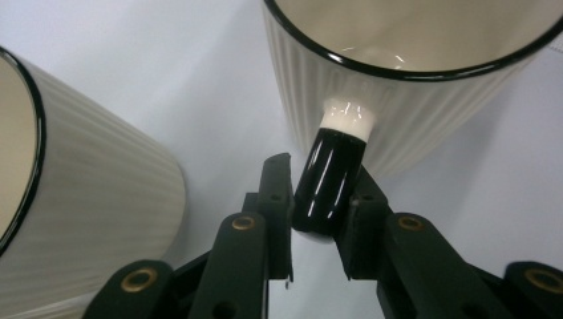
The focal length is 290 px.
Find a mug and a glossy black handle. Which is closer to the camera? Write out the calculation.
Mug: at (92, 189), depth ~ 9.1 cm
Glossy black handle: at (331, 170), depth ~ 6.8 cm
Compare the depths: 6.8 < 9.1
Closer: glossy black handle
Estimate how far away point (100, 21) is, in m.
0.209
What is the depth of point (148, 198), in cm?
12.3
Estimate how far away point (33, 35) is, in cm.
21.2
